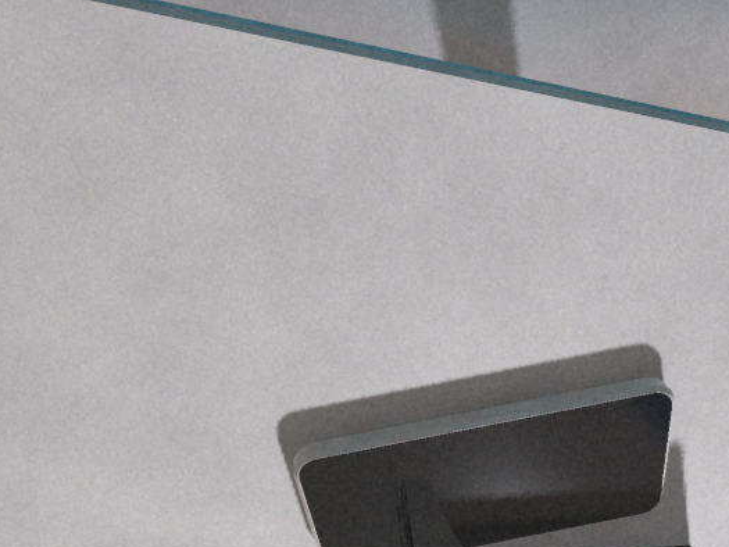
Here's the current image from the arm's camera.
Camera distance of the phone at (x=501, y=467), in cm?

20.4 cm

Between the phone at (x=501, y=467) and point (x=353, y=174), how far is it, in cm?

12.6 cm

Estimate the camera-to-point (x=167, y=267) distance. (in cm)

16.3 cm

